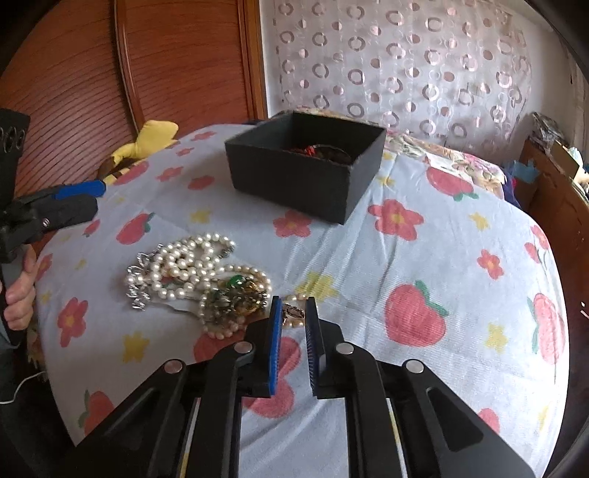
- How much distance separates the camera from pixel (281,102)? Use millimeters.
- 1931 mm
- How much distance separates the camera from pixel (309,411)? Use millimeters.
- 98 mm
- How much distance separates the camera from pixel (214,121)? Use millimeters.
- 966 mm
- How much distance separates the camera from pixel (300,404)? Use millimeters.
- 101 mm
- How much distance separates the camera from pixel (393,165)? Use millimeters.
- 268 mm
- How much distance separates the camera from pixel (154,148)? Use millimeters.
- 559 mm
